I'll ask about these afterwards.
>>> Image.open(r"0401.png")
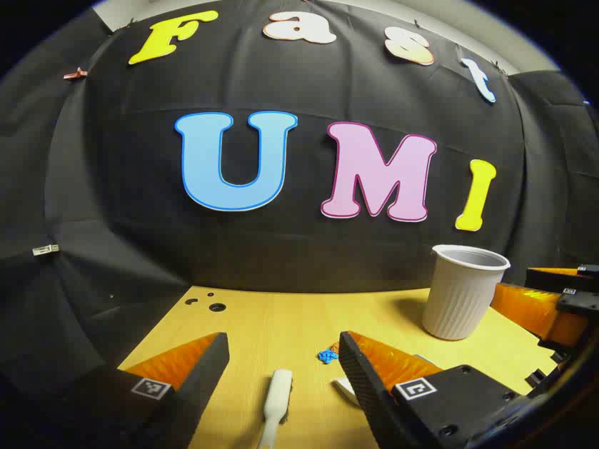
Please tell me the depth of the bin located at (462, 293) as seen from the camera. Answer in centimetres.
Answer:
Its depth is about 39.0 centimeters.
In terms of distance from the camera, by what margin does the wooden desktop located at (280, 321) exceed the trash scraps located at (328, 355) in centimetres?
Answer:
by 15.6 centimeters
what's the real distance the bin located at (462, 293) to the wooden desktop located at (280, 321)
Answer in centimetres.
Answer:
Best guess: 47.7 centimeters.
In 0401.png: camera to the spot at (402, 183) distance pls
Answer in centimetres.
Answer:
That's 62.0 centimeters.
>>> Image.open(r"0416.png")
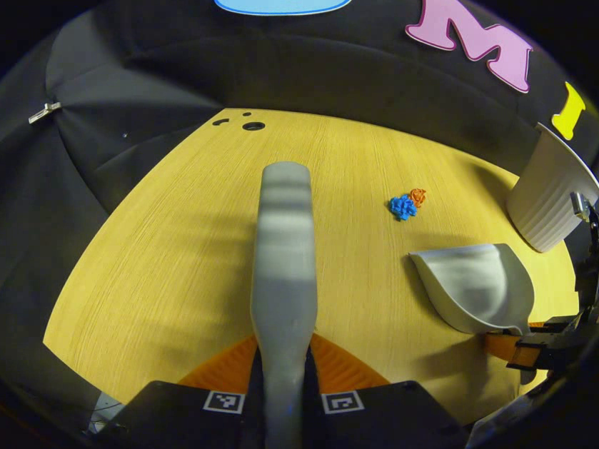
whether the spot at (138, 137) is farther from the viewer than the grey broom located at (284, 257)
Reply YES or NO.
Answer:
YES
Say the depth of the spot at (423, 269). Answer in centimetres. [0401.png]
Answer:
The camera is 70.5 centimeters from the spot at (423, 269).
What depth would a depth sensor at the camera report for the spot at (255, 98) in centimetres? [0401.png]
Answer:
53.7 centimeters or so.
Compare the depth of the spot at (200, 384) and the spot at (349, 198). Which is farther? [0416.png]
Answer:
That's the spot at (349, 198).
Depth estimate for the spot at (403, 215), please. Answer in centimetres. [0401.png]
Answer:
About 64.6 centimeters.
